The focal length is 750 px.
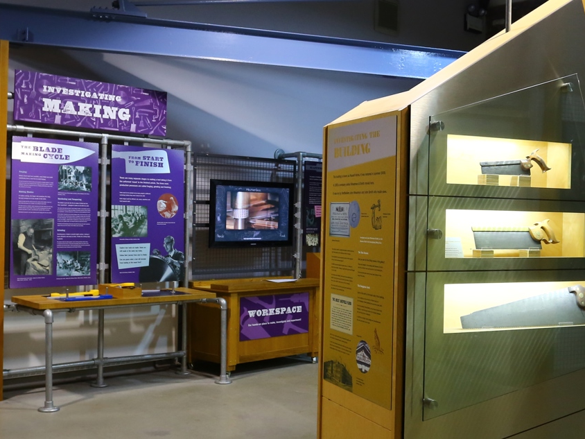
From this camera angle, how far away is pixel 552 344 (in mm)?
3058

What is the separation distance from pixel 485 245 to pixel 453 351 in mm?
454

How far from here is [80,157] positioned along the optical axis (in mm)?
6054

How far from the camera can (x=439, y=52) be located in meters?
7.44

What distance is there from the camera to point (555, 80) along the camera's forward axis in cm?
311

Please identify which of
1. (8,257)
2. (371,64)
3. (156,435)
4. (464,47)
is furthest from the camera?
(464,47)

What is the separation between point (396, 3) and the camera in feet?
27.8

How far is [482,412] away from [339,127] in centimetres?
128

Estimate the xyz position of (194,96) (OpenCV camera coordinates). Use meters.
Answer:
(-0.91, -1.15, 7.09)

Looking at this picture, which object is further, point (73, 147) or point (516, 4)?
point (516, 4)

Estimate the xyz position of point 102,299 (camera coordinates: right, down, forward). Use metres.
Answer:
(-1.41, 0.60, 5.71)

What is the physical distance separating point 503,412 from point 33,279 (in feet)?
13.4

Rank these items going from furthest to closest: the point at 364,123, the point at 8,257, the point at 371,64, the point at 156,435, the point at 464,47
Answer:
1. the point at 464,47
2. the point at 371,64
3. the point at 8,257
4. the point at 156,435
5. the point at 364,123

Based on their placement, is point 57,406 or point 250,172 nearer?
point 57,406

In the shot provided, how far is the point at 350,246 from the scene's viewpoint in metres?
3.01

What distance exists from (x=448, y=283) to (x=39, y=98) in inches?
164

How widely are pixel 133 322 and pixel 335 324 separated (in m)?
3.88

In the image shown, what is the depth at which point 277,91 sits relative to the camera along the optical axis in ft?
25.4

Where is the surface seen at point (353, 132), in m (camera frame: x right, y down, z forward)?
(0.25, -0.35, 3.02)

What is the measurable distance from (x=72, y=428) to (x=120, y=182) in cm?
216

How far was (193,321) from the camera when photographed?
22.7 ft

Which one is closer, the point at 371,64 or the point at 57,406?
the point at 57,406

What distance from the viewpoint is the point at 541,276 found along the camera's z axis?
10.0 feet
